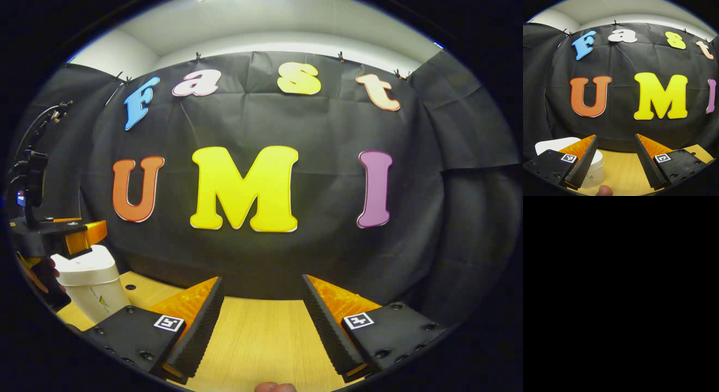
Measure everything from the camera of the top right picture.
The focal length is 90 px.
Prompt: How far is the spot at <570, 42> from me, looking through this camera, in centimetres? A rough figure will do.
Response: ~57 centimetres.

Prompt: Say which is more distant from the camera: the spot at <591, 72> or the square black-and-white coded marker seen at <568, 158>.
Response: The spot at <591, 72>.

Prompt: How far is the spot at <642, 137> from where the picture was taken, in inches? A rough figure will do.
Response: ~5 inches.

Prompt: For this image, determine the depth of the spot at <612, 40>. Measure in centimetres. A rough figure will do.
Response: ~53 centimetres.

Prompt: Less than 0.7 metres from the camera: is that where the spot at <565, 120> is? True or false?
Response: True.

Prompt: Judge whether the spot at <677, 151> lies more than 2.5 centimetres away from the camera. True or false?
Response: True.

